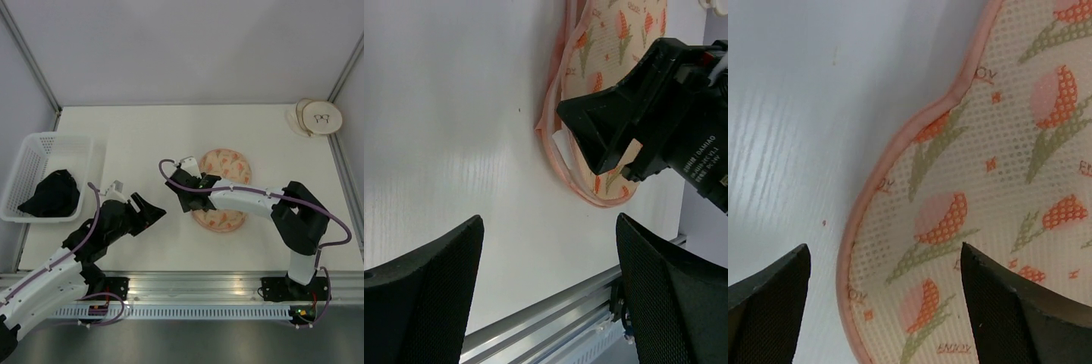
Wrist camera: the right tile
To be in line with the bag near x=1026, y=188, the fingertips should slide 6.7 centimetres to the right.
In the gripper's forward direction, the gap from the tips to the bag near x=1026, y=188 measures 2.6 centimetres.
